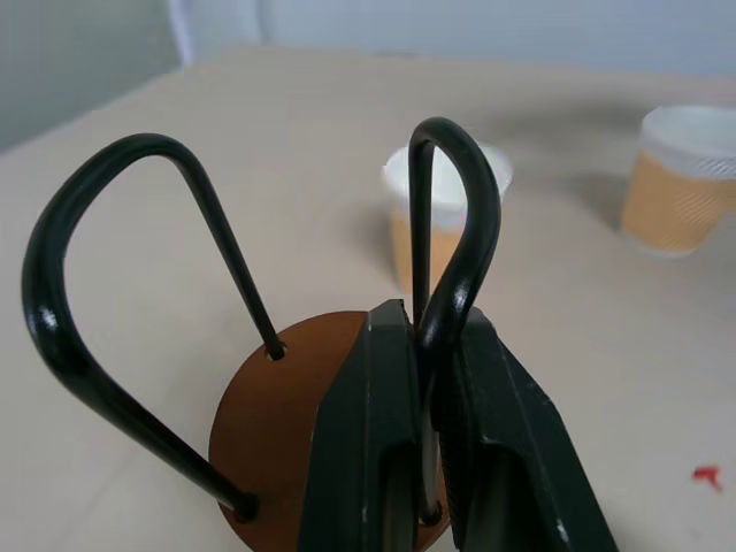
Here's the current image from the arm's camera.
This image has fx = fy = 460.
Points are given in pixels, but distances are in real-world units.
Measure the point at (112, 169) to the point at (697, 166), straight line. Approximately 0.310 meters.
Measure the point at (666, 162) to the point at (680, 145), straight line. Approximately 0.012 meters.
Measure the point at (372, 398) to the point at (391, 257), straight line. Approximately 0.276 meters.
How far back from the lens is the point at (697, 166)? Looks like 0.268 meters.
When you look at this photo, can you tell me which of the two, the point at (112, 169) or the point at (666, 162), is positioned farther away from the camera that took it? That would be the point at (666, 162).
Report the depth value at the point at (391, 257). Around 0.336 meters.
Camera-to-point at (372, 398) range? Maybe 0.063 meters.
